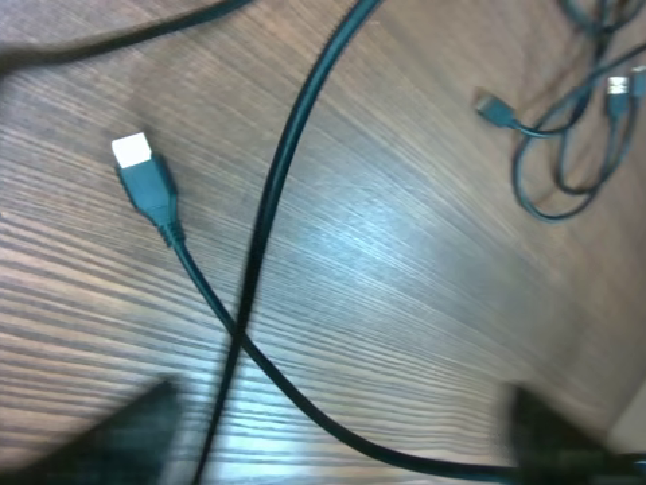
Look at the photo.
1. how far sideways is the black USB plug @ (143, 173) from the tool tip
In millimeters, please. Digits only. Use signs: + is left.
90
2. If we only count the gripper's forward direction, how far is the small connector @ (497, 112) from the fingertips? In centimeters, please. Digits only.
25.1
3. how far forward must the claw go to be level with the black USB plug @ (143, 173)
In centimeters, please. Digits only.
11.4
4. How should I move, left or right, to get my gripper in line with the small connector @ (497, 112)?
right
